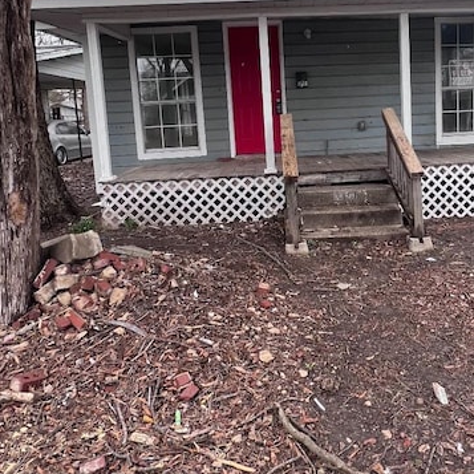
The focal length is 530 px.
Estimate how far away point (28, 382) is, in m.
3.07
